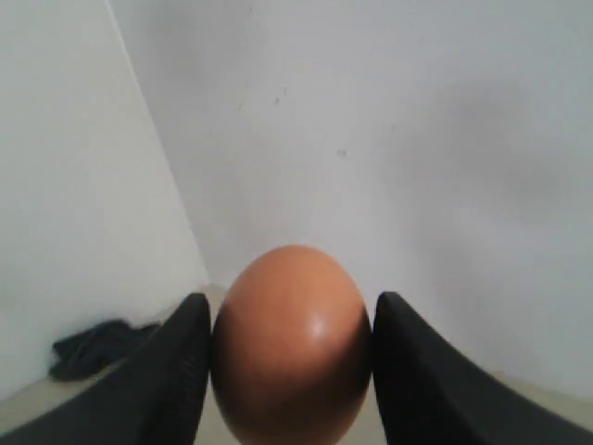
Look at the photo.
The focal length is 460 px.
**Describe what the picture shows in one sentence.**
A brown, egg-shaped object sits between two dark gripper fingers in front of pale walls, with a dark, blurry item lying in the background on the left.

**Camera distance of the spot at pixel <439, 360>? (Unit: cm)**
8.4 cm

**What depth would a depth sensor at the camera report for the brown egg at <292, 346>? (Unit: cm)**
10.0 cm

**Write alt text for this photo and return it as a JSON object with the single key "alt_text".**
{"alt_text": "A smooth, brown, egg-shaped object between two dark gripper fingers, with pale walls behind it."}

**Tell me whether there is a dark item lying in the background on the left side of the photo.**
Yes, a dark, crumpled-looking item lies in the background on the left.

